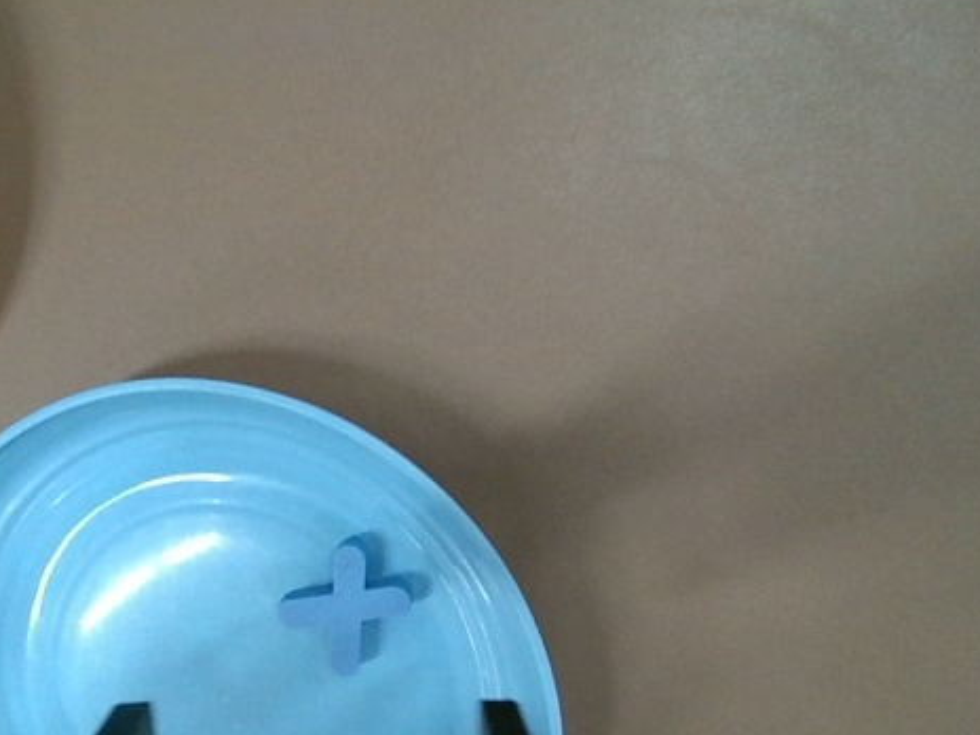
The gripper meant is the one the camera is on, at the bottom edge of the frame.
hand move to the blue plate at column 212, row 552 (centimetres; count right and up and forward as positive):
(-3.5, 1.6, 7.9)
